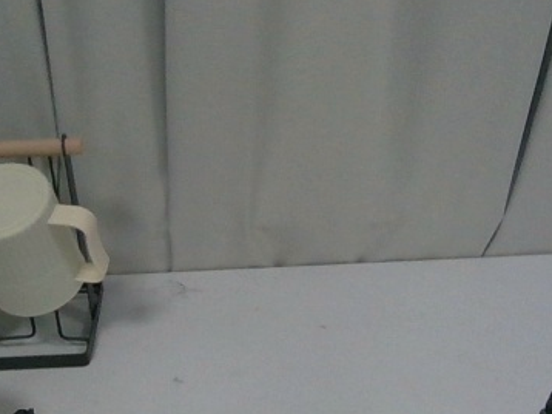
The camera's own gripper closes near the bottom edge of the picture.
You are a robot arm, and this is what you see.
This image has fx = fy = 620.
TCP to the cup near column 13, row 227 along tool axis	30.3 centimeters
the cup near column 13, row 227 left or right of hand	left
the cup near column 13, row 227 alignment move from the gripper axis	14.7 centimeters left; 11.3 centimeters down
